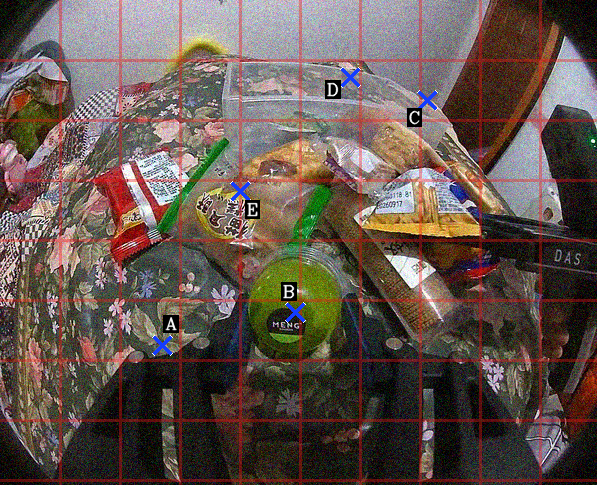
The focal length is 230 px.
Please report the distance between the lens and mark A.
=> Roughly 11.3 cm
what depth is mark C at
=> Roughly 42.8 cm
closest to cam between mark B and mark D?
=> Mark B
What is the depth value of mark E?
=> Roughly 13.2 cm
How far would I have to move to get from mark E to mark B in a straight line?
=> Roughly 7.8 cm
